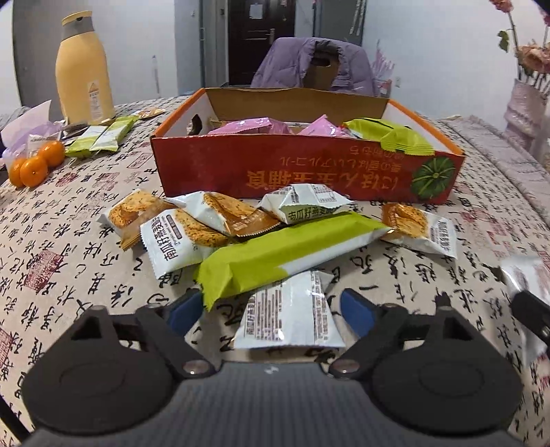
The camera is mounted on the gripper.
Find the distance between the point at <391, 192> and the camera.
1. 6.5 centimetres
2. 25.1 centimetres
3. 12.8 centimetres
2
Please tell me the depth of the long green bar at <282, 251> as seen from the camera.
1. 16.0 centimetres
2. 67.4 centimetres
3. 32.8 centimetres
1
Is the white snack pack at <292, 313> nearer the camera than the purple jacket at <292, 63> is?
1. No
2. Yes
2
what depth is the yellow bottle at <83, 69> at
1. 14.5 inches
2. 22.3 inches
1
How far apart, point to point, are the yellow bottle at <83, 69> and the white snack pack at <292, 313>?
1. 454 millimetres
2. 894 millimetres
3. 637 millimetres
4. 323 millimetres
3
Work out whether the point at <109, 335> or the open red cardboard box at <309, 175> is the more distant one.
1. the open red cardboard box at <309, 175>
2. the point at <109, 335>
1
